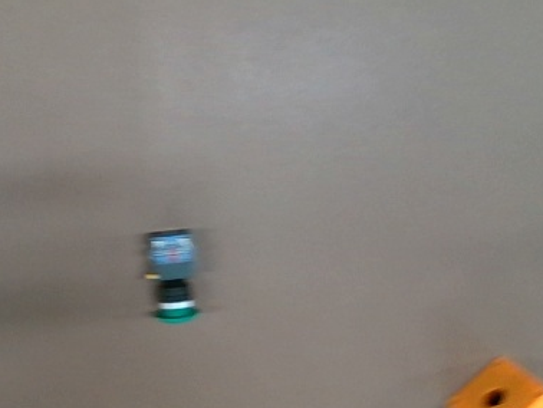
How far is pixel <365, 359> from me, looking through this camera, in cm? 54 centimeters
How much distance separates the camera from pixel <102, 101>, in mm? 465 millimeters
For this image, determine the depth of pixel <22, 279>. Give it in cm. 47 centimeters
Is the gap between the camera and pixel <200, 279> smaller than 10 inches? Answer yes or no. no
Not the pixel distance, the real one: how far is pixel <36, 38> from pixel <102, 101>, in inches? 3 inches
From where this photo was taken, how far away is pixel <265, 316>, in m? 0.52 meters
